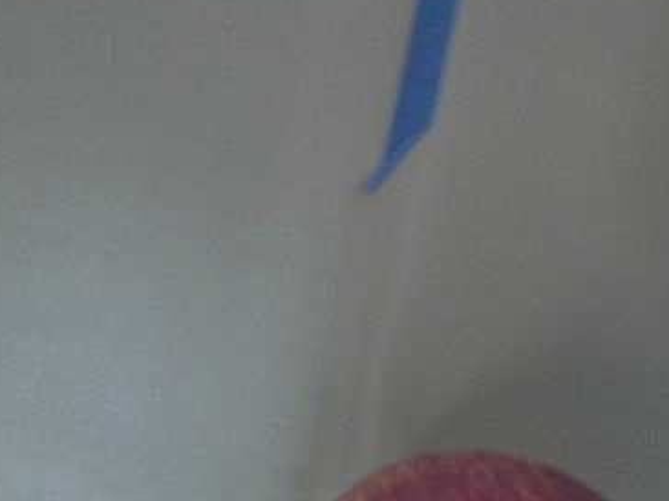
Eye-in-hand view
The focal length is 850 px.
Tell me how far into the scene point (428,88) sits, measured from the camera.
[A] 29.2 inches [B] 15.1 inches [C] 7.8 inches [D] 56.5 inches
[C] 7.8 inches
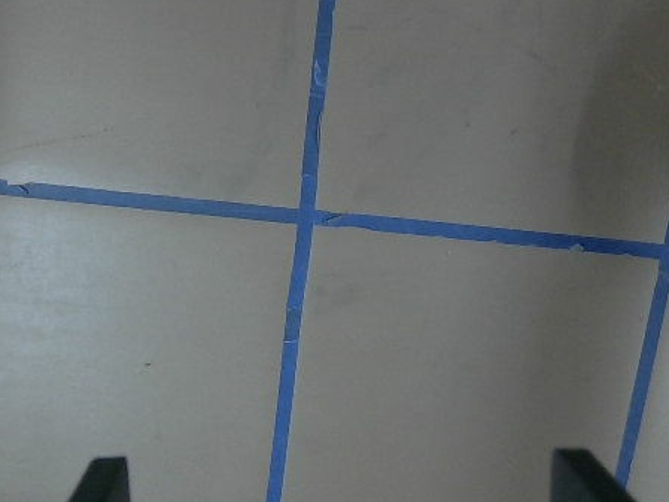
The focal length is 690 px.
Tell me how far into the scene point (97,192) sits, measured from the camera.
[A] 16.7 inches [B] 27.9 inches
[A] 16.7 inches
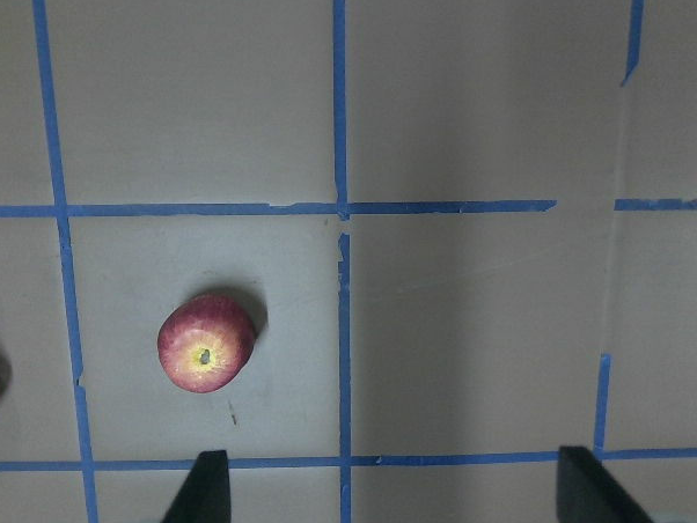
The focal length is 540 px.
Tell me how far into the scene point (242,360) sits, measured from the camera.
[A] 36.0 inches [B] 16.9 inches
[B] 16.9 inches
